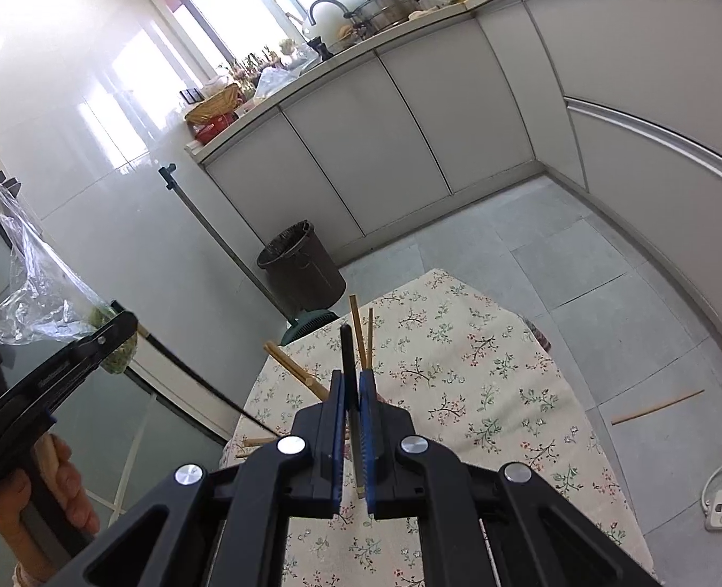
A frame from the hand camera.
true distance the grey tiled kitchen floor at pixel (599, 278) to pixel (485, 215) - 57.5 cm.
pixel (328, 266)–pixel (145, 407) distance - 87.4 cm.
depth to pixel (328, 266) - 127.0 cm.
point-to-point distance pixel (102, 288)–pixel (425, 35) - 125.4 cm.
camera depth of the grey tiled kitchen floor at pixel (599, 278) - 71.7 cm.
